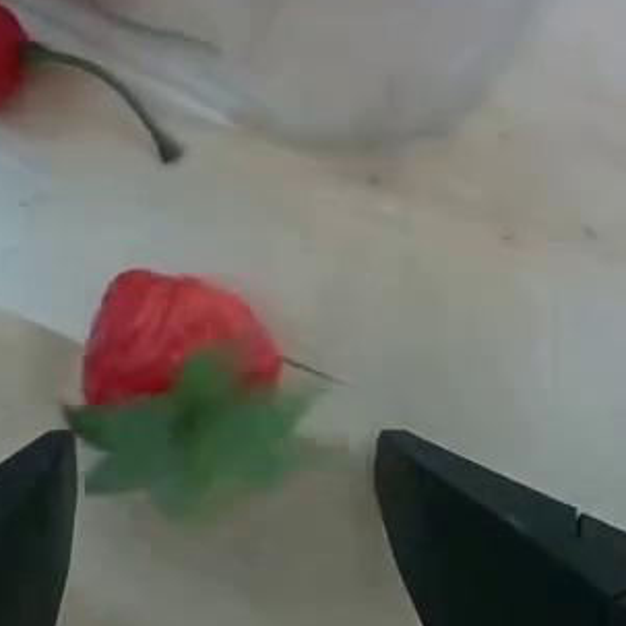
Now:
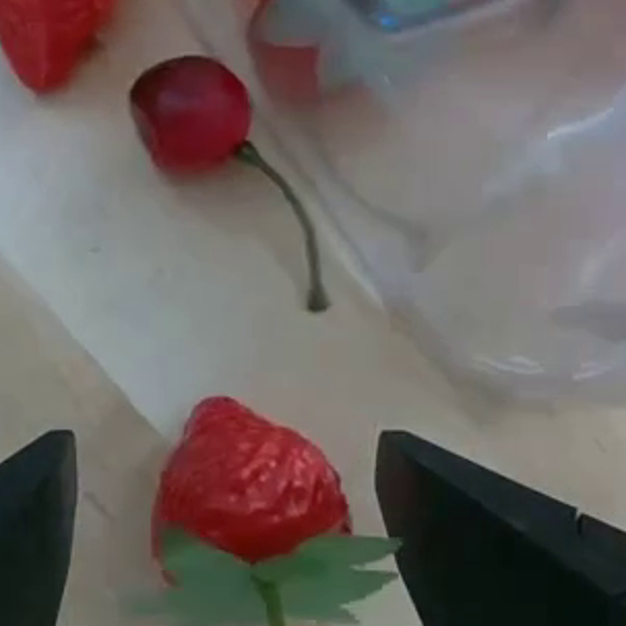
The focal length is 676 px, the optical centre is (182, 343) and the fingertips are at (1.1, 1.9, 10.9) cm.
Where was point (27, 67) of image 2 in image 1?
out of view
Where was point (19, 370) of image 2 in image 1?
out of view
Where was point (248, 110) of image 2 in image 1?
[8, 12]
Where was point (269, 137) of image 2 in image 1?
[48, 22]
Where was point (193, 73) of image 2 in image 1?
out of view
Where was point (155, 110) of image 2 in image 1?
out of view
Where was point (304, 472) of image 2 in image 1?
[198, 305]
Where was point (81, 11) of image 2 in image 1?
out of view
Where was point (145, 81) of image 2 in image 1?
out of view
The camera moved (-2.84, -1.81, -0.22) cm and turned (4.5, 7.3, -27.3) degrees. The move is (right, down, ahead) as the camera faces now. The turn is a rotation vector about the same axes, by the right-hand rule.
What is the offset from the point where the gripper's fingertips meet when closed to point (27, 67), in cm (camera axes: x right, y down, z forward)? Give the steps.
Same point in image 1: out of view, so can't triangulate
Depth by eye ≈ 13.5 cm
Right of the camera = (x − centre x) × depth / focal length = (27 − 182) × 13.5 / 676 = -3.1 cm
Down from the camera = (y − centre y) × depth / focal length = (67 − 343) × 13.5 / 676 = -5.5 cm
From the fingertips = (right, down, depth) − fingertips = (-3.1, -5.5, 13.5) − (1.1, 1.9, 10.9) = (-4.2, -7.4, 2.6) cm
If I closed now, would that point be between the fingertips? no
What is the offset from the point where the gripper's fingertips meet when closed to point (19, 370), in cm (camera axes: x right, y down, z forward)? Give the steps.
Same point in image 1: out of view, so can't triangulate
Depth by eye ≈ 13.1 cm
Right of the camera = (x − centre x) × depth / focal length = (19 − 182) × 13.1 / 676 = -3.2 cm
Down from the camera = (y − centre y) × depth / focal length = (370 − 343) × 13.1 / 676 = 0.5 cm
From the fingertips = (right, down, depth) − fingertips = (-3.2, 0.5, 13.1) − (1.1, 1.9, 10.9) = (-4.3, -1.4, 2.2) cm
If I closed now, would that point be between the fingertips? no
